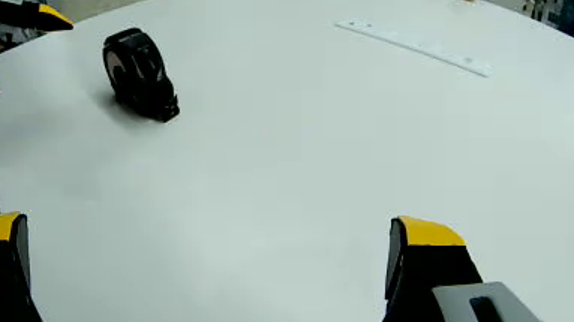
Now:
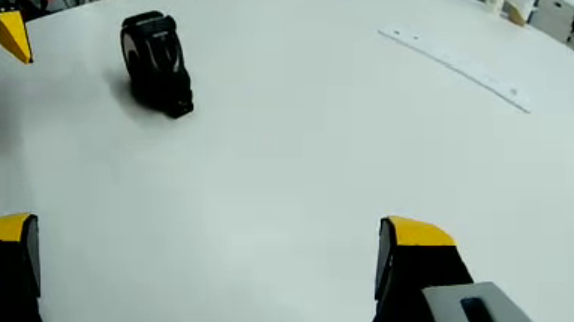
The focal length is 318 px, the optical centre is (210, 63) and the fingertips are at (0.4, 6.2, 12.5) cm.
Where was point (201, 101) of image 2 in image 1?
[184, 106]
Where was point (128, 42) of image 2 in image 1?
[112, 59]
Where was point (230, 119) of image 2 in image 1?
[212, 121]
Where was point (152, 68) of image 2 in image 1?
[138, 79]
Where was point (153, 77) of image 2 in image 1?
[140, 87]
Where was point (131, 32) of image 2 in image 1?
[114, 49]
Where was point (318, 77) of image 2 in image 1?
[288, 71]
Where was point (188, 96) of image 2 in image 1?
[174, 101]
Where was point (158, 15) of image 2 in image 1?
[137, 31]
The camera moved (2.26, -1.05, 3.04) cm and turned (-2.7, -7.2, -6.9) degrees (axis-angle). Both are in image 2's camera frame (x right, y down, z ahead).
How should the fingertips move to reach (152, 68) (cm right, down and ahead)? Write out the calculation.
Same point in image 1: (138, 79)
Lens distortion: small
With the camera's turn undone = (138, 79) rotated by (2.7, 7.2, 6.9) degrees = (179, 58)
Parallax in x = 179 - 152 = 27 px
Pixels from centre = 179 - 210 = -31 px
Depth = (focal length * move right - pixels from centre * move ahead) / parallax = (318 * 2.26 - (-31) * 3.04) / 27 = (718.68 - (-94.24)) / 27 = 812.92 / 27 = 30.1 cm
Right of the camera = (x - centre x) * depth / focal length = (152 - 210) * 30.1 / 318 = -5.5 cm
Down from the camera = (y - centre y) * depth / focal length = (68 - 63) * 30.1 / 318 = 0.5 cm
Offset = (right, down, depth) - fingertips = (-5.5, 0.5, 30.1) - (0.4, 6.2, 12.5) = (-5.9, -5.7, 17.6) cm
Between the fingers? no
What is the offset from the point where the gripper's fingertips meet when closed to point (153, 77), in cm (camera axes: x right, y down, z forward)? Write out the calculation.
Same point in image 1: (140, 87)
Lens distortion: small
With the camera's turn undone = (140, 87) rotated by (2.7, 7.2, 6.9) degrees = (180, 66)
Parallax in x = 180 - 153 = 27 px
Pixels from centre = 180 - 210 = -30 px
Depth = (focal length * move right - pixels from centre * move ahead) / parallax = (318 * 2.26 - (-30) * 3.04) / 27 = (718.68 - (-91.2)) / 27 = 809.88 / 27 = 30.0 cm
Right of the camera = (x - centre x) * depth / focal length = (153 - 210) * 30.0 / 318 = -5.4 cm
Down from the camera = (y - centre y) * depth / focal length = (77 - 63) * 30.0 / 318 = 1.3 cm
Offset = (right, down, depth) - fingertips = (-5.4, 1.3, 30.0) - (0.4, 6.2, 12.5) = (-5.8, -4.9, 17.5) cm
Between the fingers? no
